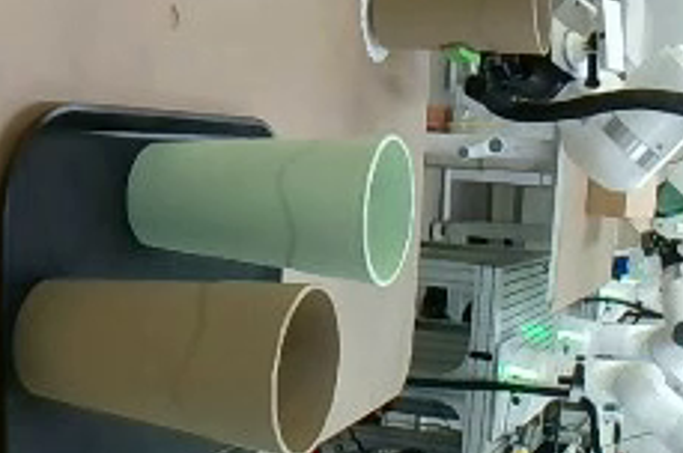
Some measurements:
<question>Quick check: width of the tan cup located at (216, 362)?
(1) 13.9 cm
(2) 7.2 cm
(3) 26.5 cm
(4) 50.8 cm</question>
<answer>2</answer>
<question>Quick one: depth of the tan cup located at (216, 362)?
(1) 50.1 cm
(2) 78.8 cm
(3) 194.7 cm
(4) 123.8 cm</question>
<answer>1</answer>
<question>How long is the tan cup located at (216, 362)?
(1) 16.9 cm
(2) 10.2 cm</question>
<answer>1</answer>
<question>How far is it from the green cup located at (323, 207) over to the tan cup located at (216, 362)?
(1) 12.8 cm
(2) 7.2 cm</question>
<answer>1</answer>
